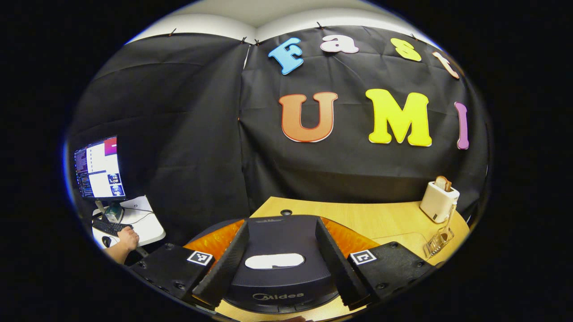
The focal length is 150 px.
Operator: Is the spot at column 275, row 113 nearer to the point the photo was taken from than the spot at column 378, row 153?
Robot: no
Operator: Tell me if the spot at column 323, row 110 is beyond 100cm from the camera.
Robot: no
Operator: Please determine how far apart the spot at column 323, row 110 and the spot at column 275, row 113 are. In centimetres, please.
Robot: 26.6cm
Operator: Work out whether the spot at column 400, row 210 or the spot at column 199, row 182 is the more distant one.
Robot: the spot at column 199, row 182
Operator: Check: the spot at column 275, row 173 nearer than 43cm to camera?
Robot: no
Operator: How far is the spot at column 213, row 196 from me, looking through this camera? In centimetres, please.
Robot: 76.7cm
Operator: how far the spot at column 275, row 173 from the spot at column 199, row 182
In centimetres, please.
Robot: 45.7cm
